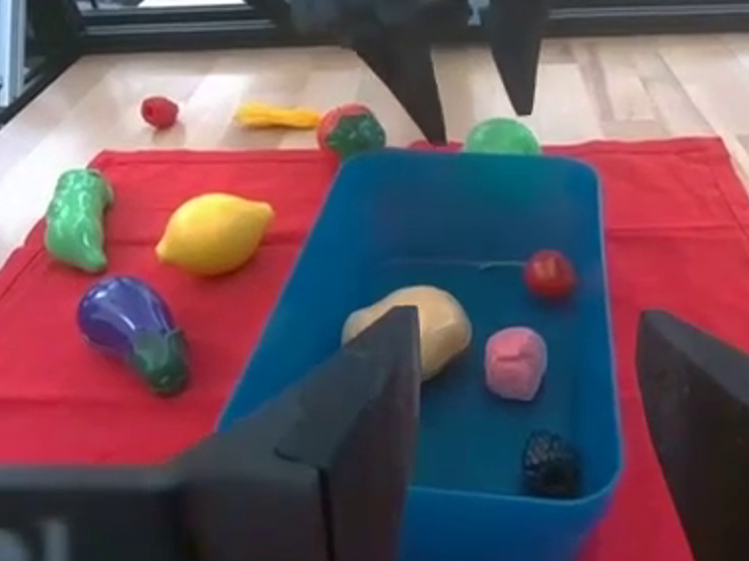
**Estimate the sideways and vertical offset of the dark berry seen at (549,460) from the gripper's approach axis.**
right 0.8 inches, down 4.2 inches

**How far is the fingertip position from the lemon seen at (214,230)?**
10.7 inches

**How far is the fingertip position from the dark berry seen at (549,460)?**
5.9 inches

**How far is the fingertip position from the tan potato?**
6.8 inches

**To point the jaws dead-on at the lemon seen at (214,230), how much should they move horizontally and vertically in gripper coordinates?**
left 5.7 inches, down 2.2 inches

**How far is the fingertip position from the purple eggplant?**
9.7 inches

